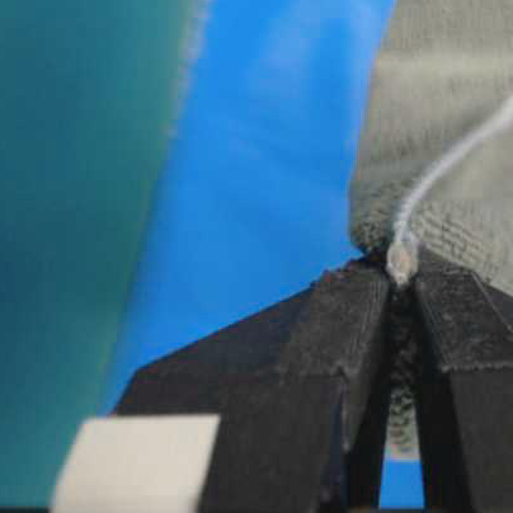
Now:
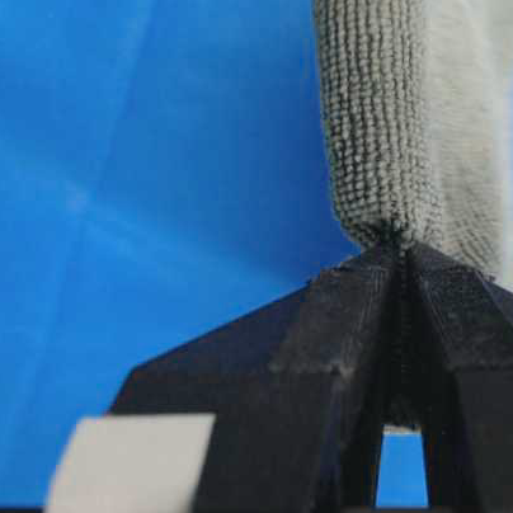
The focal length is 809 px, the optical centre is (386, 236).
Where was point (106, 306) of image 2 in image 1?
out of view
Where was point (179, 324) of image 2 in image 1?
out of view
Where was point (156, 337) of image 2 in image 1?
out of view
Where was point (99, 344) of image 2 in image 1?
out of view
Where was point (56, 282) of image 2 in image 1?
out of view
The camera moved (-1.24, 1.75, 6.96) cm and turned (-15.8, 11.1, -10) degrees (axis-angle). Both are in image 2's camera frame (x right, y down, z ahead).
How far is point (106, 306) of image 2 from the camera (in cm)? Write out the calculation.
Same point in image 1: out of view, so can't triangulate
Estimated depth ≈ 38.0 cm
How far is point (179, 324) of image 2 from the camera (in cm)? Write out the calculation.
Same point in image 1: out of view, so can't triangulate
Estimated depth ≈ 38.2 cm
